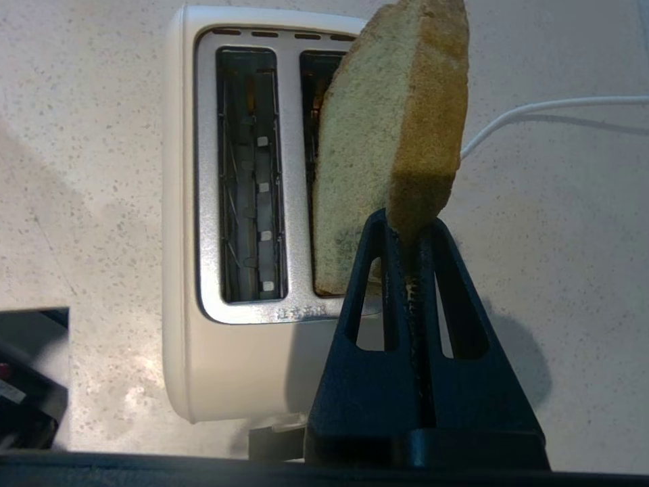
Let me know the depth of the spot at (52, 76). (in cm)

36.9 cm.

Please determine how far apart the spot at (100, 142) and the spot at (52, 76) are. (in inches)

2.6 in.

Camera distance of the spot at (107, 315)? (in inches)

13.7 in.

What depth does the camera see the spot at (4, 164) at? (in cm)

35.4 cm.

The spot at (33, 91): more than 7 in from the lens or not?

Yep.

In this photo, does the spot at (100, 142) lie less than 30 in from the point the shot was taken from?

Yep.

